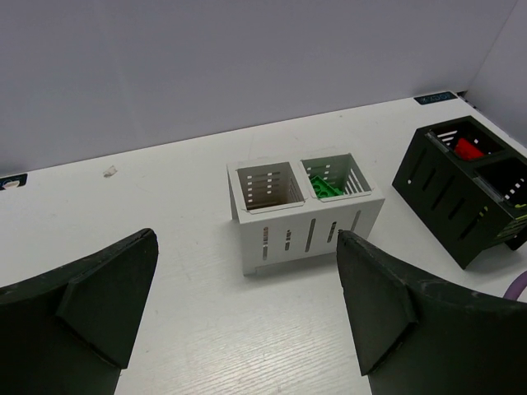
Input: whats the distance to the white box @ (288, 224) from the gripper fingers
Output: 26.1 centimeters, roughly.
